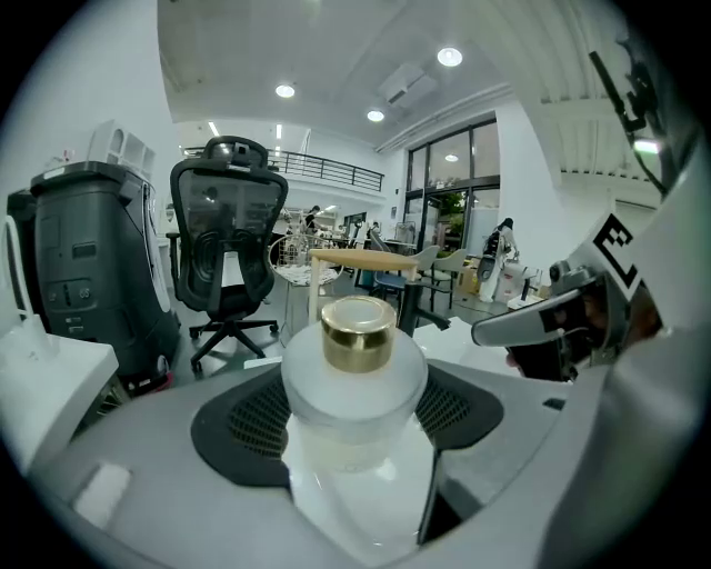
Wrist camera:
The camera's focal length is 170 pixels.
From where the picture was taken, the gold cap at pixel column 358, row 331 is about 0.05m away.
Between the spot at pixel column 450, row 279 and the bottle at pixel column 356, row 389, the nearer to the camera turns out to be the bottle at pixel column 356, row 389.
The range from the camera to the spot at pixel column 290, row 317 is 1.41m.
